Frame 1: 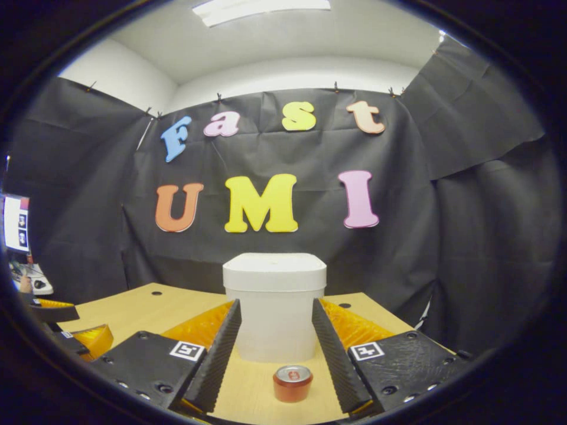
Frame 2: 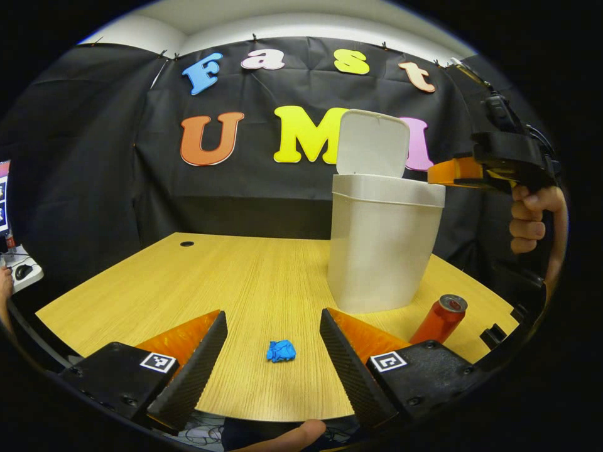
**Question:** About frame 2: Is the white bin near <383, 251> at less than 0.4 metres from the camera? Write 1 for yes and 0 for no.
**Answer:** 1

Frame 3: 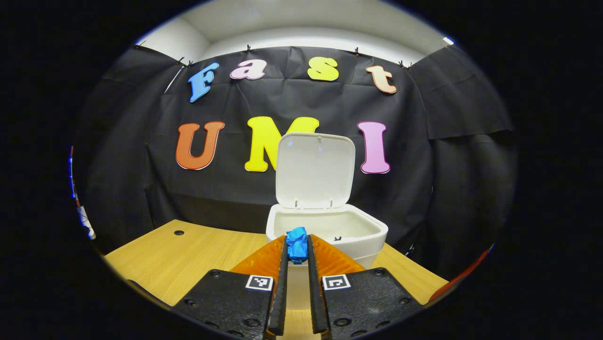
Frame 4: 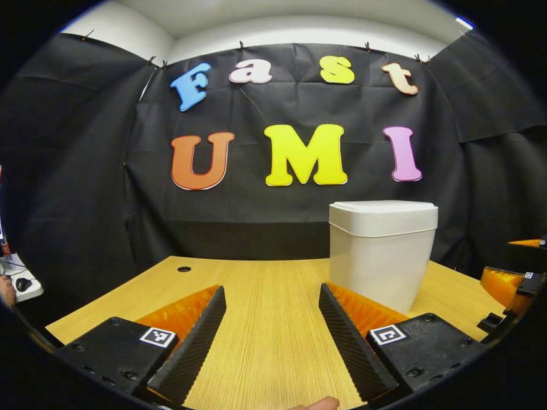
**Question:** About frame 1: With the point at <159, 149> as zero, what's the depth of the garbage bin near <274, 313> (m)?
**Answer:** roughly -0.671 metres

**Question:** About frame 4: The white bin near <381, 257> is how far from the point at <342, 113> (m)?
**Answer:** roughly 0.756 metres

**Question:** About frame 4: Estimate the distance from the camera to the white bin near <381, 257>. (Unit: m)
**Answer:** roughly 0.262 metres

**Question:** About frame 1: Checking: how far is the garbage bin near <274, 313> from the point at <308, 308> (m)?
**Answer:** roughly 0.067 metres

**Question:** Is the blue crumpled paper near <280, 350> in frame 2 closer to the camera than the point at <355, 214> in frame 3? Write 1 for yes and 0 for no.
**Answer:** 1

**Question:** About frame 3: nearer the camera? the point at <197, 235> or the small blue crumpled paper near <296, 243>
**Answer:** the small blue crumpled paper near <296, 243>

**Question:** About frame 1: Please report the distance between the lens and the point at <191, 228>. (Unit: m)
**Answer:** roughly 0.871 metres

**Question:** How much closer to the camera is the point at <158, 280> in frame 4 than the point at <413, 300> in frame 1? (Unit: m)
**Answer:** 0.191 metres

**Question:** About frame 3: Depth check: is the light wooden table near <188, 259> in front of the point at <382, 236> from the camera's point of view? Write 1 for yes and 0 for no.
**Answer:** 0

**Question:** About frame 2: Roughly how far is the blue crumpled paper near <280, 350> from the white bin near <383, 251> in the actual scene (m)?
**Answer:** roughly 0.219 metres

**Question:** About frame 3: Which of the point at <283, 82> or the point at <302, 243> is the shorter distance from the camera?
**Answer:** the point at <302, 243>

